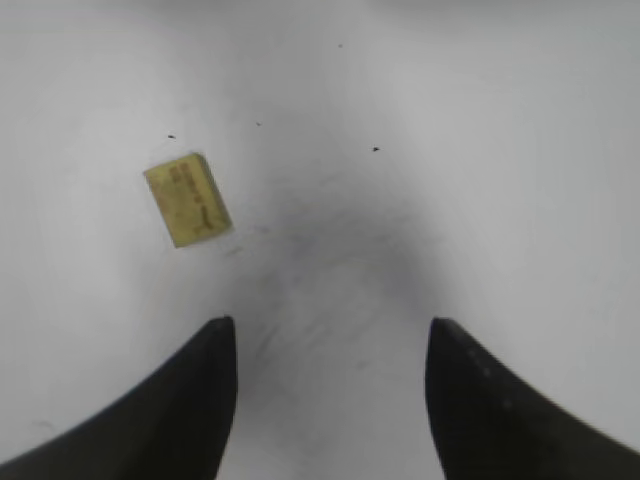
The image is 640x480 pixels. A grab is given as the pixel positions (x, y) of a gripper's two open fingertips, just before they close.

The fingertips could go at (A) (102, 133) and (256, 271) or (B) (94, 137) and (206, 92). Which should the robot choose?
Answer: A

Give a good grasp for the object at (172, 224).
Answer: [[132, 221], [242, 178]]

